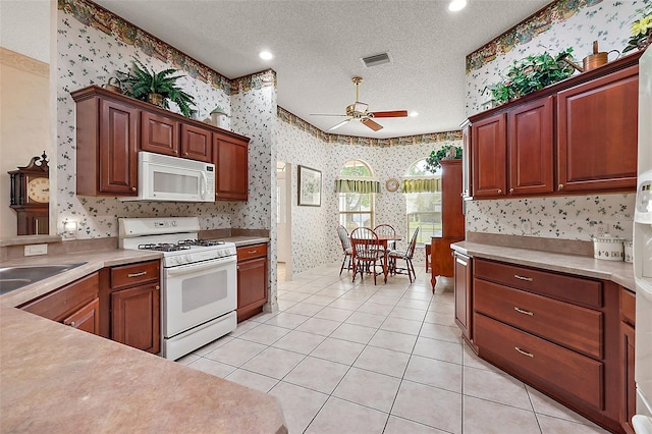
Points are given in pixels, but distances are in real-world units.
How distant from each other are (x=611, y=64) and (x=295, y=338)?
10.2 feet

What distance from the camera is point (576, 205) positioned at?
233 cm

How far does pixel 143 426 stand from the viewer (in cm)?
44

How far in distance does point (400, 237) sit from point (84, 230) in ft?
14.5

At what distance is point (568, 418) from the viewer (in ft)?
5.70

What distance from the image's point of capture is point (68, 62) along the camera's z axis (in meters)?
2.33

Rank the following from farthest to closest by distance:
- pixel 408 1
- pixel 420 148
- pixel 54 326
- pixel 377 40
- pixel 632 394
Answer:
1. pixel 420 148
2. pixel 377 40
3. pixel 408 1
4. pixel 632 394
5. pixel 54 326

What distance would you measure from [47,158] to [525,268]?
354 cm

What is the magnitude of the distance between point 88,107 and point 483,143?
3.32 meters

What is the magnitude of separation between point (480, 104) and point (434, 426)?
297 cm

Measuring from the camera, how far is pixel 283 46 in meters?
3.16

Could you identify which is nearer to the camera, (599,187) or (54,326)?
(54,326)

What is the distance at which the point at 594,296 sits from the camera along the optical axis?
167cm

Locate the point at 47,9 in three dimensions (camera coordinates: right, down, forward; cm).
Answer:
(-207, -154, 219)

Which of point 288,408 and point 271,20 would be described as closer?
point 288,408

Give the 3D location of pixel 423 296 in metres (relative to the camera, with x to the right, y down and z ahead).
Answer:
(1.39, 1.14, 4.20)

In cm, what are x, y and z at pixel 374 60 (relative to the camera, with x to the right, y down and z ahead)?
(56, -182, 343)

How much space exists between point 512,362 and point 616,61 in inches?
81.3

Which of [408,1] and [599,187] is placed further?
[408,1]

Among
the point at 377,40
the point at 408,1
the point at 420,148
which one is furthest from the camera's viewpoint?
the point at 420,148

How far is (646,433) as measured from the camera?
1.06m

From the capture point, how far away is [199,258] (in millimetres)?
2570

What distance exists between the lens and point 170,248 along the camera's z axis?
8.52ft
